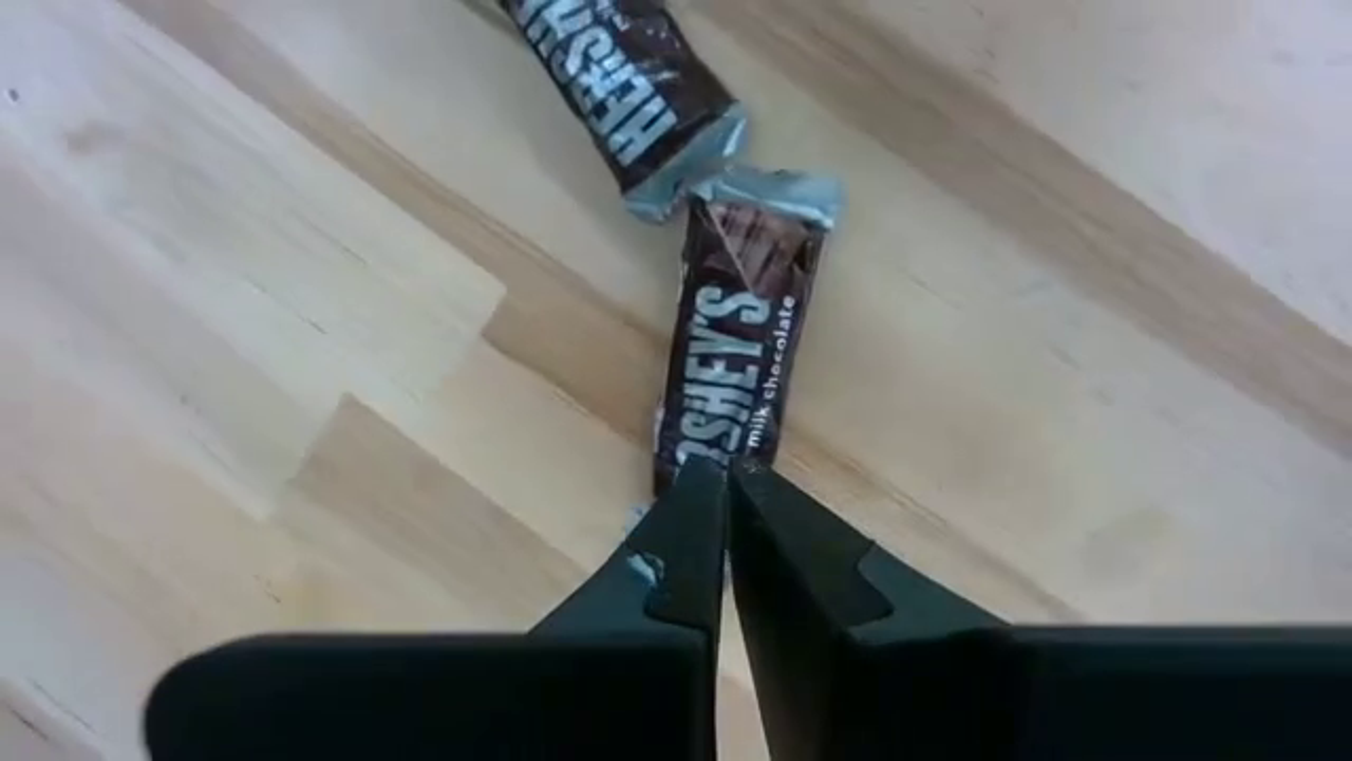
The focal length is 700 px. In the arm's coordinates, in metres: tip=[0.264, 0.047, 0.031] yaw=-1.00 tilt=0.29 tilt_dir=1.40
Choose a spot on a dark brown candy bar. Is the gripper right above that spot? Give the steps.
Dark brown candy bar: pixel (729, 349)
Spot straight below the gripper: (758, 446)
Gap right in the picture ≈ -0.006 m
Gap up in the picture ≈ 0.020 m
Picture right, in the arm's axes = (cos(yaw), sin(yaw)) = (cos(-1.00), sin(-1.00)) = (0.540, -0.841)
Picture up, in the arm's axes = (-sin(yaw), cos(yaw)) = (0.841, 0.540)
Move = gap right × picture right + gap up × picture up = -0.006 × (0.540, -0.841) + 0.020 × (0.841, 0.540) = (0.014, 0.016) m
New position = tip + move = (0.264, 0.047) + (0.014, 0.016) = (0.278, 0.063) m
Distance to move = √(0.014² + 0.016²) = 0.021 m
Lined up (within 0.02 m)? 0.021 ≥ 0.02, so no
